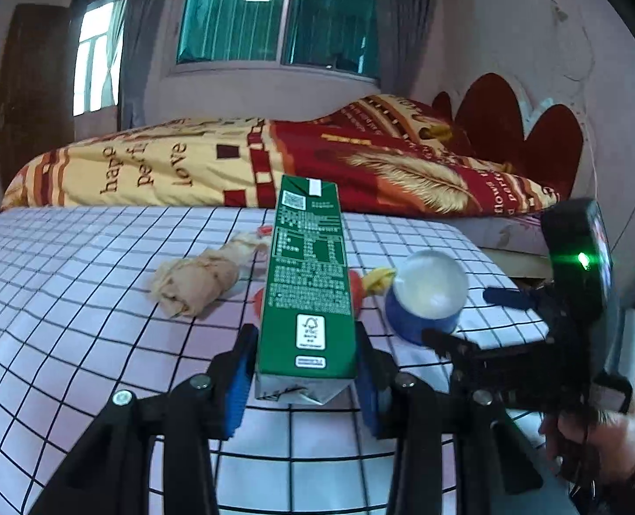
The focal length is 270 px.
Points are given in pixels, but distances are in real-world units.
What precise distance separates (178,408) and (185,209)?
442 mm

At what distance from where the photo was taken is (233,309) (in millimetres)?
245

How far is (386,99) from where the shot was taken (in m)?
1.388

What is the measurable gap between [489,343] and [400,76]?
1.992 metres

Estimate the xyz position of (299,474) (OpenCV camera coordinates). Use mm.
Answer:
(-9, 133, 124)

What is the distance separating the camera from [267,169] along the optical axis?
1.561ft

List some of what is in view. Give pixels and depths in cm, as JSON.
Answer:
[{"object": "green carton", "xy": [306, 296], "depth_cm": 11.0}]

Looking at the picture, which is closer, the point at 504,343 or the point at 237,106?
the point at 504,343

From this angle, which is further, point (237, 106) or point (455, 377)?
point (237, 106)

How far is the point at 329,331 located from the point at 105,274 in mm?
301

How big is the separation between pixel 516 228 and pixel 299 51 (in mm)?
1862

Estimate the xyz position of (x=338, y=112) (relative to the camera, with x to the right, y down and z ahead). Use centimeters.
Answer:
(15.0, -94.0, 155.8)

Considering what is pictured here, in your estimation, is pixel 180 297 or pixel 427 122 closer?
pixel 180 297

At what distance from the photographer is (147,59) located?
124.7cm

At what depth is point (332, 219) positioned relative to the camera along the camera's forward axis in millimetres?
148

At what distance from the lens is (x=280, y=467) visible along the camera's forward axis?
4.97 inches

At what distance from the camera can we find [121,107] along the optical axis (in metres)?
1.314

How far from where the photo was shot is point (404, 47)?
143.7cm
